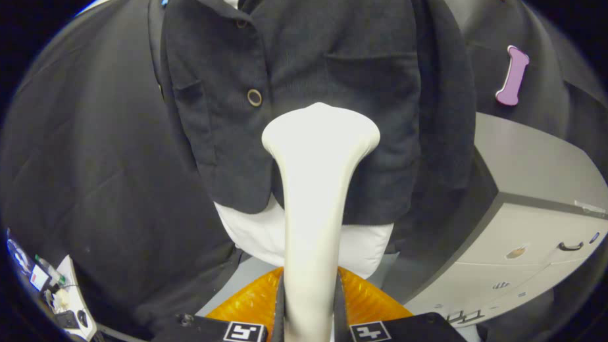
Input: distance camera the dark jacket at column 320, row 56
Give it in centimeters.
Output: 18.2
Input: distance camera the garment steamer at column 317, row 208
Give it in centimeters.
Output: 12.5
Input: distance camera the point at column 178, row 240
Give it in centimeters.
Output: 100.5
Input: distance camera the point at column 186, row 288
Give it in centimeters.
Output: 104.8
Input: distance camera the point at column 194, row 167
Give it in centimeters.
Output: 38.4
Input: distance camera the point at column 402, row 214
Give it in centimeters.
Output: 24.2
